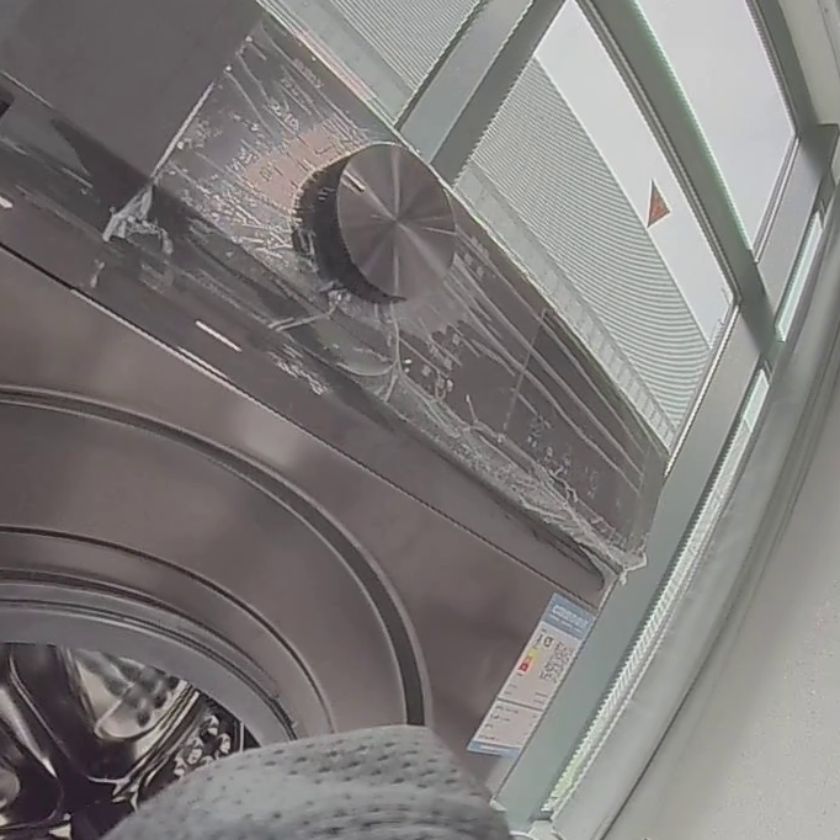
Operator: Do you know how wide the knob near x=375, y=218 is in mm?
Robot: 60 mm
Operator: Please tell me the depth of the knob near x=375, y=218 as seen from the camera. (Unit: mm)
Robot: 221 mm
